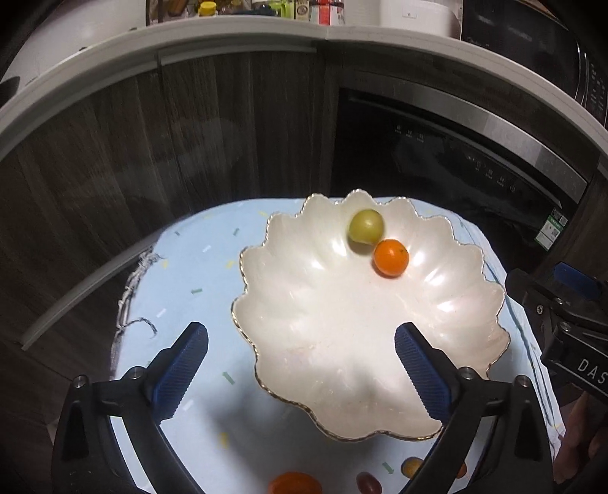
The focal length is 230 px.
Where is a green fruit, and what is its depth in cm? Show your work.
Pixel: (366, 228)
Opposite edges: (363, 243), (369, 209)
Size in pixels = √((369 - 363)² + (243 - 209)²) = 35 px
Real size ≈ 4.1 cm
Depth = focal length · real size / size in pixels = 230 · 4.1 / 35 = 26.9 cm
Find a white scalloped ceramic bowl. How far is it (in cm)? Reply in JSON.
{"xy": [319, 319], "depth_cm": 24.4}
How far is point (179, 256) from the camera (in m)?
0.303
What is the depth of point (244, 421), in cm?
17.3
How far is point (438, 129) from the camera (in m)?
0.349
